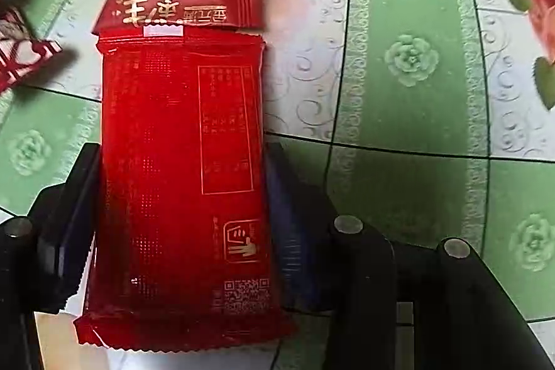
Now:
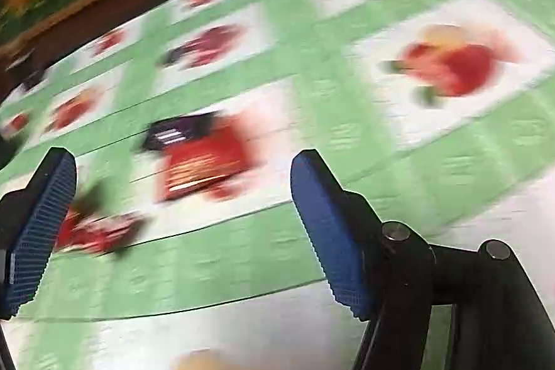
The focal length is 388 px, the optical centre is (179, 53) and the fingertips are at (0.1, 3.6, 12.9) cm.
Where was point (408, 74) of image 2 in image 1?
[526, 18]
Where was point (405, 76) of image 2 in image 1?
[520, 19]
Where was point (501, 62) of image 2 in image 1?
out of view
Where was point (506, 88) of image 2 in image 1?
out of view
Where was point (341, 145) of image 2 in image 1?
[401, 74]
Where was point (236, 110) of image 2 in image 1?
out of view
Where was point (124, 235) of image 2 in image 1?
[35, 72]
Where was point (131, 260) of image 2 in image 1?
[33, 114]
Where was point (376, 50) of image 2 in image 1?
out of view
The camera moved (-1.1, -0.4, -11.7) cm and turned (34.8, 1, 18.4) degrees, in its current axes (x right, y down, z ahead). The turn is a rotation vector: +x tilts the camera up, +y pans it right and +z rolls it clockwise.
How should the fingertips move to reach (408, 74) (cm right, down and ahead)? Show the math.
In image 1: (526, 18)
Lens distortion: too large to triangulate
Estimated depth: about 24.3 cm
Right of the camera: about 16.3 cm
Down from the camera: about 1.5 cm
From the fingertips = (right, down, depth) - fingertips = (16.3, 1.5, 24.3) - (0.1, 3.6, 12.9) = (16.2, -2.1, 11.4) cm
Would closing now pinch that exact spot? no
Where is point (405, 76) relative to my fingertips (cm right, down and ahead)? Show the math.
In image 1: (520, 19)
Lens distortion: too large to triangulate
Estimated depth: about 24.2 cm
Right of the camera: about 16.0 cm
Down from the camera: about 1.7 cm
From the fingertips = (right, down, depth) - fingertips = (16.0, 1.7, 24.2) - (0.1, 3.6, 12.9) = (15.9, -1.9, 11.3) cm
Would closing now pinch that exact spot? no
